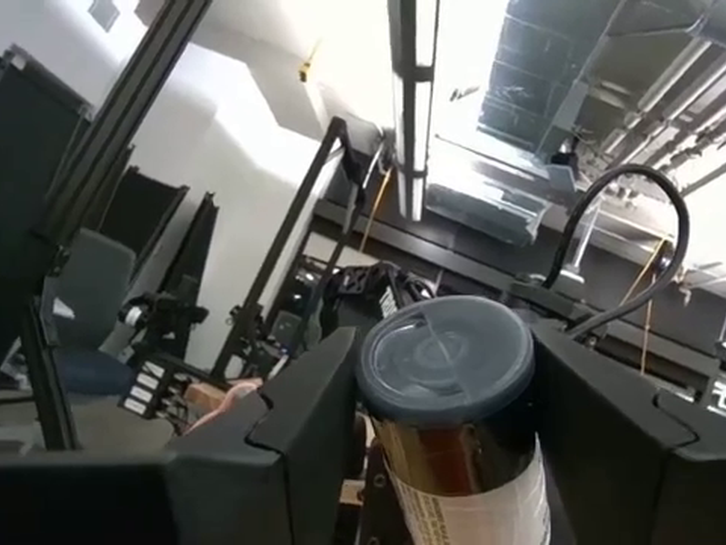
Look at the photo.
Operator: Give me the range from the camera to the surface at column 24, row 211. (Unit: cm)
Robot: 298 cm.
Operator: Give me the range from the camera to the surface at column 14, row 41. (Unit: cm)
Robot: 307 cm.
Operator: Give me the range from the camera to the surface at column 333, row 317. (Unit: cm)
Robot: 58 cm.
Operator: Give me the range from the camera to the surface at column 2, row 37. (Unit: cm)
Robot: 300 cm.
Operator: Give me the range from the camera to the surface at column 335, row 88. (Unit: cm)
Robot: 371 cm.
Operator: Give me the range from the camera to the surface at column 452, row 261. (Unit: cm)
Robot: 479 cm.
Operator: The surface at column 457, row 138 is how far from the camera? (Unit: cm)
Robot: 349 cm.
Operator: What's the distance between the surface at column 457, row 138 and the surface at column 14, row 41? (Unit: cm)
Robot: 283 cm.
